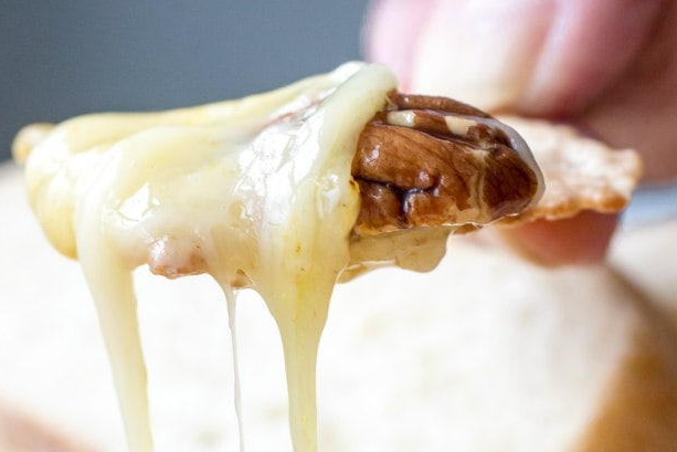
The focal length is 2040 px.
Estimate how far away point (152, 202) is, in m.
0.221
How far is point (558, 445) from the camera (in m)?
0.290
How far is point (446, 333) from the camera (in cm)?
32.1
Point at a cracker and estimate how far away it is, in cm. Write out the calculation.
Pixel: (575, 171)
Opposite edges: (503, 116), (631, 195)
Size in pixels = sqrt((631 - 503)^2 + (195 - 116)^2) = 150 px
Real size ≈ 1.8 cm
Distance = focal length * real size / size in pixels = 2040 * 1.8 / 150 = 24.5 cm
